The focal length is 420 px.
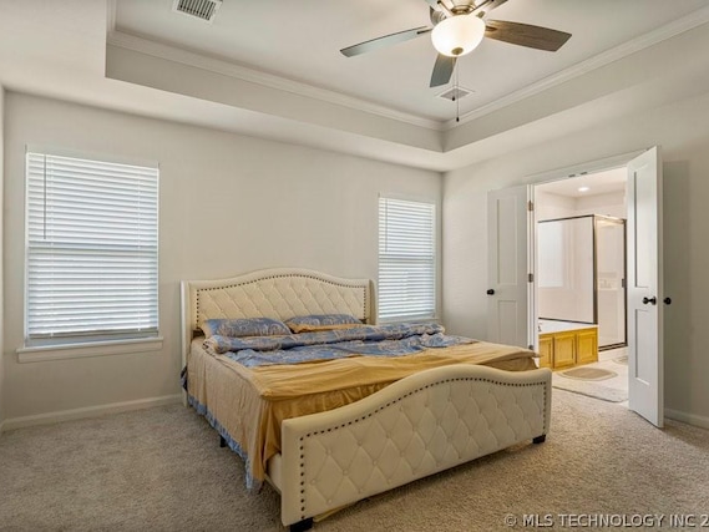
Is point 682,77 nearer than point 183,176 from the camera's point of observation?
Yes

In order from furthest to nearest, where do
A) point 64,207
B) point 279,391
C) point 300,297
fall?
point 300,297 → point 64,207 → point 279,391

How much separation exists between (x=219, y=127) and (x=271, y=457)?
10.2 ft

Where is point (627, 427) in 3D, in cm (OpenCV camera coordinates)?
(203, 121, 319)

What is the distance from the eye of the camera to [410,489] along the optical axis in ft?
7.38

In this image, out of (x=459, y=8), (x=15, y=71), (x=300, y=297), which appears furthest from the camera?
(x=300, y=297)

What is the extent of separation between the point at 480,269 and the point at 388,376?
10.7 ft

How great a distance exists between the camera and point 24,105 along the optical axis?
3.17 m

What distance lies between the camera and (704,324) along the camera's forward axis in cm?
330

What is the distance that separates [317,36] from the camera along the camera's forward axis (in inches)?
119

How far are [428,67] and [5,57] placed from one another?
2.99m

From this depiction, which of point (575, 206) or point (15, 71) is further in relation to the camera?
point (575, 206)

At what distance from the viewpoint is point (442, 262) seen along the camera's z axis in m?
5.66

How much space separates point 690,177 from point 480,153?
198cm

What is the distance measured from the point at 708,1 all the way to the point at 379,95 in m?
2.38

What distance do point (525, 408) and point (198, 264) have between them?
9.67 ft

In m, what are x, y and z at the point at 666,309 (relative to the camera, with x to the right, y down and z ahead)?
(2.55, 0.36, 3.51)

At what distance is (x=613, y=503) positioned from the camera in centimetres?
214

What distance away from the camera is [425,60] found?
11.1 feet

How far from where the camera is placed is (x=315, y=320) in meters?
3.96

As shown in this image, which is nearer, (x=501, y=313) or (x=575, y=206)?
(x=501, y=313)

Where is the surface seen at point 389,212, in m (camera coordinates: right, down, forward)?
(0.43, -0.66, 5.21)

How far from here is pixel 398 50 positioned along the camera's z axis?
3234 mm
